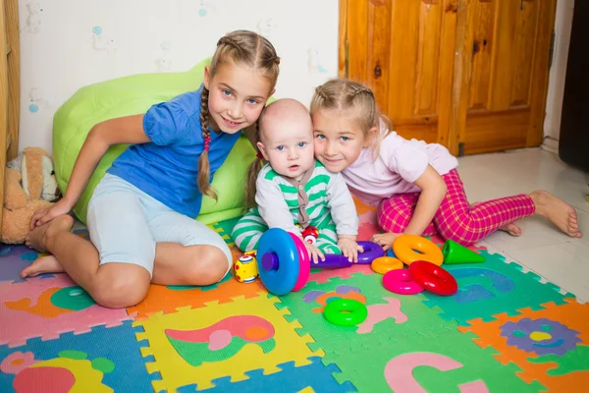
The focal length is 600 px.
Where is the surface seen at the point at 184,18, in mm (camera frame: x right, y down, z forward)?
(-418, -674, 2270)

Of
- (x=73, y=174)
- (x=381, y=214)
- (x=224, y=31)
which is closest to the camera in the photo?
(x=73, y=174)

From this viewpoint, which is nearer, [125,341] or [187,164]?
[125,341]

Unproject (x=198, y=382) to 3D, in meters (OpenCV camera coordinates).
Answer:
(-0.19, 0.37, 1.20)

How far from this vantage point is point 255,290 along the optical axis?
1596 mm

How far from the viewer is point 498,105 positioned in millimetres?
2861

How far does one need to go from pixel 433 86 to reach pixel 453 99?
12 centimetres

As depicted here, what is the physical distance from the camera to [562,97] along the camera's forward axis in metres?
2.68

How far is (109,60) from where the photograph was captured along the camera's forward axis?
86.8 inches

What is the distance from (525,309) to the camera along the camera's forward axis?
4.83 ft

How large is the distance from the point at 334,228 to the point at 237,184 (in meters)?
0.40

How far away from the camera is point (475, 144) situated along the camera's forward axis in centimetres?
287

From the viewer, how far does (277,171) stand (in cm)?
169

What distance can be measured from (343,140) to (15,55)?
1.17 metres

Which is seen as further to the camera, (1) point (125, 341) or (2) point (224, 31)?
(2) point (224, 31)

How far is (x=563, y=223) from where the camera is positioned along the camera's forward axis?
1.92 metres

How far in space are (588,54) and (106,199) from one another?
1.93 m

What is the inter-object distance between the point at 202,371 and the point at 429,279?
63 cm

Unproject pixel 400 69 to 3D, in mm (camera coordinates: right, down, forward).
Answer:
(468, -564, 2662)

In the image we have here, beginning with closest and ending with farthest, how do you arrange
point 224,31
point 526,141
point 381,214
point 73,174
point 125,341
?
point 125,341
point 73,174
point 381,214
point 224,31
point 526,141

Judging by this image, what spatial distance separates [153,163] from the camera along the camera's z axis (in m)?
1.73

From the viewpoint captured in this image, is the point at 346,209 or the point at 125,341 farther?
the point at 346,209

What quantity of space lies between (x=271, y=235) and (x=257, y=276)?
0.53 ft
